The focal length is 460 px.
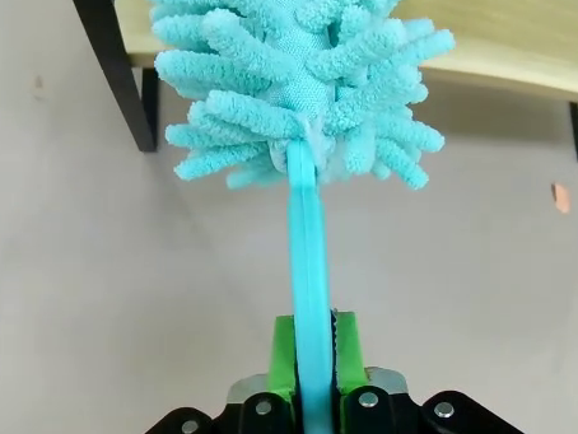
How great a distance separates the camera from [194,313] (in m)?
0.310

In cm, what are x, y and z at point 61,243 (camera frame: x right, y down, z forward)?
(-15.6, 1.8, 29.2)

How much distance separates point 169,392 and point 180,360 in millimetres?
25

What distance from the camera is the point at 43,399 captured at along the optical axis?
282 millimetres

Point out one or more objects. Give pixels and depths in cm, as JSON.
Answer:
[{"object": "teal fluffy duster", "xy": [298, 49], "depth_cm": 11.1}, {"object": "frame leg", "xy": [102, 28], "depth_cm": 13.2}]

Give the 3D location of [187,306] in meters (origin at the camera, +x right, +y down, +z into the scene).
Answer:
(-0.070, 0.062, 0.310)

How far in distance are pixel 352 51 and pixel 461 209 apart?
0.940 feet

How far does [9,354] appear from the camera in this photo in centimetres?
27.8

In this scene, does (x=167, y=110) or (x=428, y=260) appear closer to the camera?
(x=167, y=110)

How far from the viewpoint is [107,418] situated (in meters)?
0.292

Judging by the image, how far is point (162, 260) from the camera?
307 mm

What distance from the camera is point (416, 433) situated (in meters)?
0.094

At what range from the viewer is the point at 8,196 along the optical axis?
28.4 cm

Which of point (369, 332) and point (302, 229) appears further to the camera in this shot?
point (369, 332)

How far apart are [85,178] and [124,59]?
16.4 centimetres

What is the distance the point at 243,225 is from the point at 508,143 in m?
0.245

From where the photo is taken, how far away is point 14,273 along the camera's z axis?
28.2 centimetres

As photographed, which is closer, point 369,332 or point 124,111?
point 124,111
